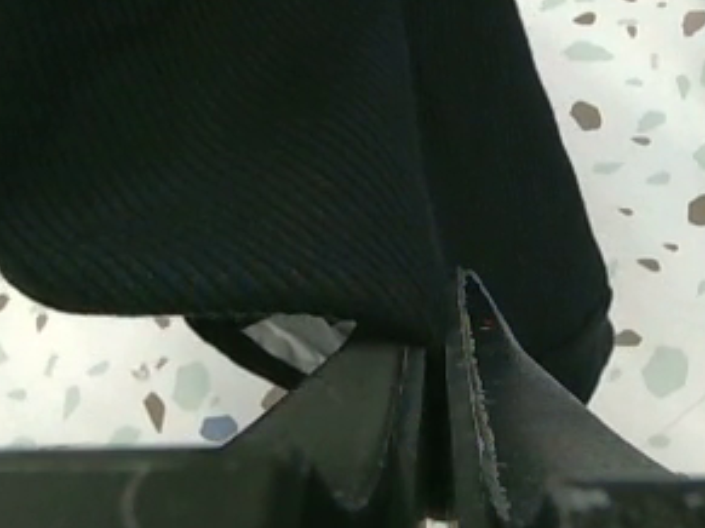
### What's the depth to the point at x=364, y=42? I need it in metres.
0.132 metres

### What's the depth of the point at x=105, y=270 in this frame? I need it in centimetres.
11.1 centimetres

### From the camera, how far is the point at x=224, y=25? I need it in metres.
0.124 metres

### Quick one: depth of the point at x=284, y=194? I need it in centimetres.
11.7 centimetres

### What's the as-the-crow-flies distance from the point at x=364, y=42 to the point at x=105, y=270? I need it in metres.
0.048 metres

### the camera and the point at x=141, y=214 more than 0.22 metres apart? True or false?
False

